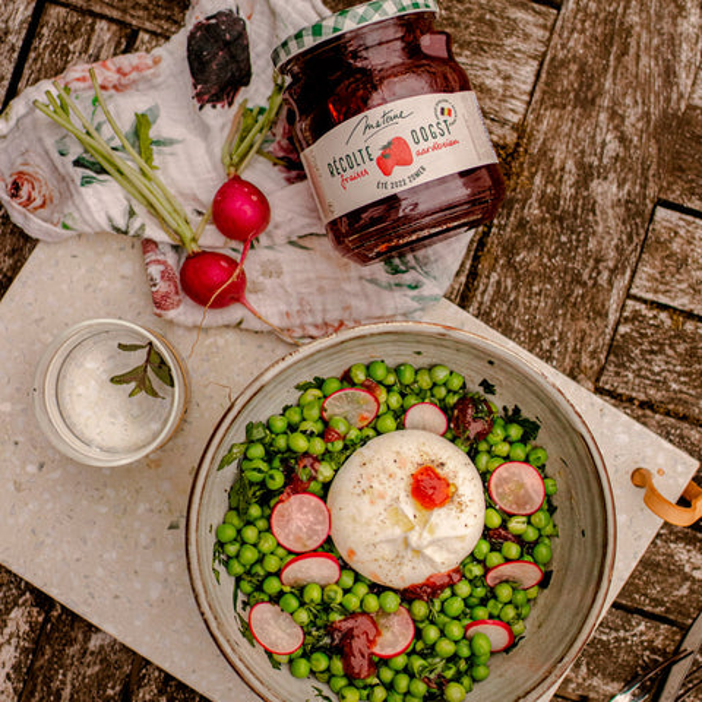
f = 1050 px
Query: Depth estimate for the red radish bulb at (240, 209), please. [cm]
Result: 49.7
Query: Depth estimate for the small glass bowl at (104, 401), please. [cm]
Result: 50.4
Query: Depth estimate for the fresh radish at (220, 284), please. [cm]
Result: 50.0
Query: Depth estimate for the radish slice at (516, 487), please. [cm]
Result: 48.6
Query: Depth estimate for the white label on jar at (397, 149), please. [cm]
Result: 44.2
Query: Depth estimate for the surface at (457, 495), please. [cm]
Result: 47.5
